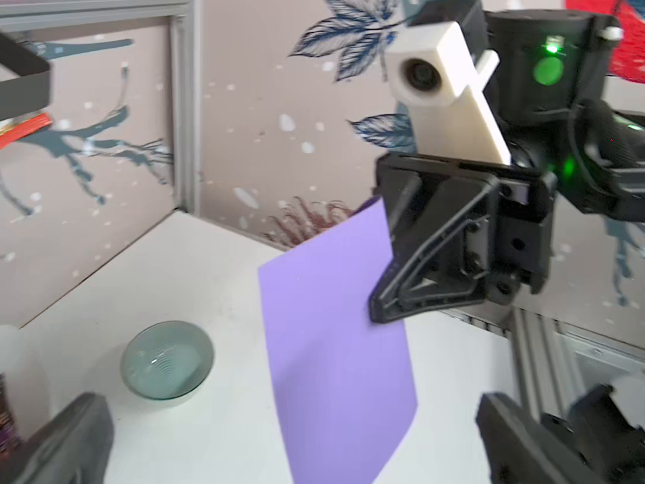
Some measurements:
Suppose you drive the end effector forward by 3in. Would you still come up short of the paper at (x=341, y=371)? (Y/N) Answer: N.
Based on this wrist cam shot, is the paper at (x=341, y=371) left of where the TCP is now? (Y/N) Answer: N.
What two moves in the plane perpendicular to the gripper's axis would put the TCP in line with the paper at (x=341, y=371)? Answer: Right: 0.7in and down: 2.0in.
